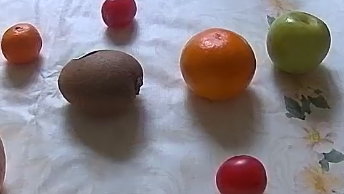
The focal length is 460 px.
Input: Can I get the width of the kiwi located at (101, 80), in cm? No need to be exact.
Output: About 6 centimeters
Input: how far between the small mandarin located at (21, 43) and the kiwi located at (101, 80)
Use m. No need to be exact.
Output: About 0.09 meters
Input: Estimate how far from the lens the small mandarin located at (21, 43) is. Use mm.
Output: About 353 millimeters
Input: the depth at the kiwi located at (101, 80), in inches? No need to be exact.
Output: About 12 inches
